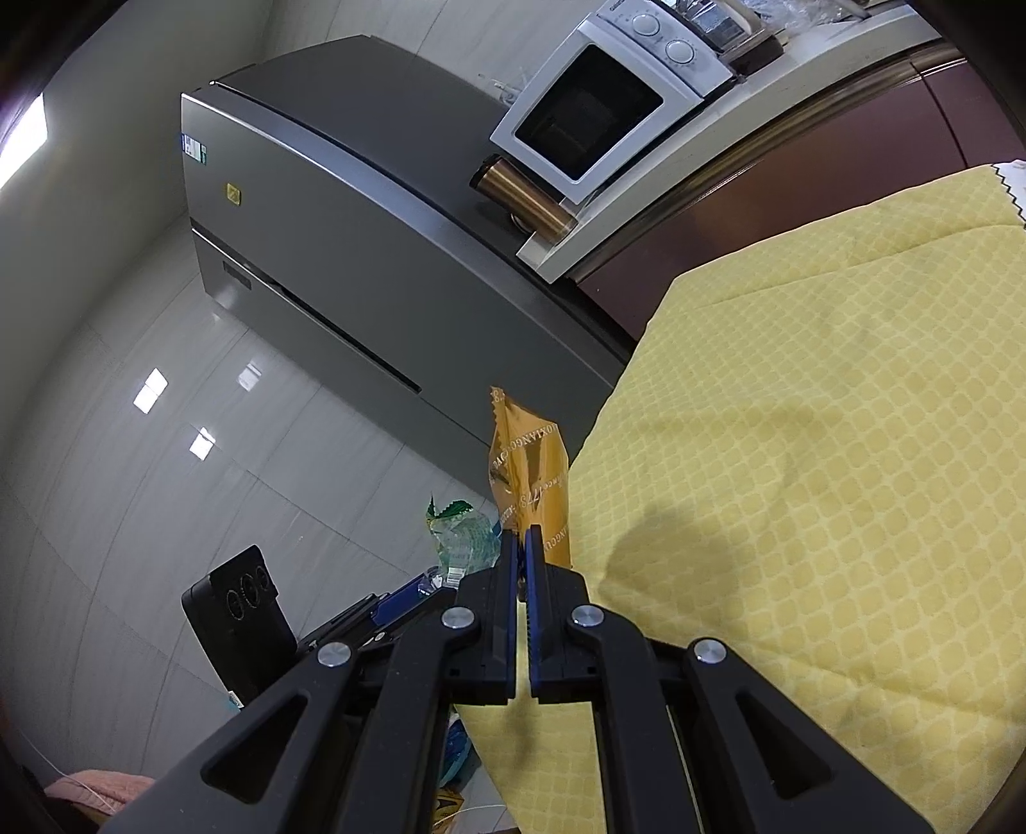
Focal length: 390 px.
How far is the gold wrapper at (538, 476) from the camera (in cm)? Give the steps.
Physical size ≈ 2.7 cm
Endpoints: (489, 478), (567, 476)
Size in the image = √((567 − 489)² + (478 − 476)²) = 78 px
Depth = focal length × physical size ÷ size in the image = 390 × 2.7 ÷ 78 = 13.5 cm
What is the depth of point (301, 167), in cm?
50.9
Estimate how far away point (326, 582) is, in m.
1.22
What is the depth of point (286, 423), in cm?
124.9
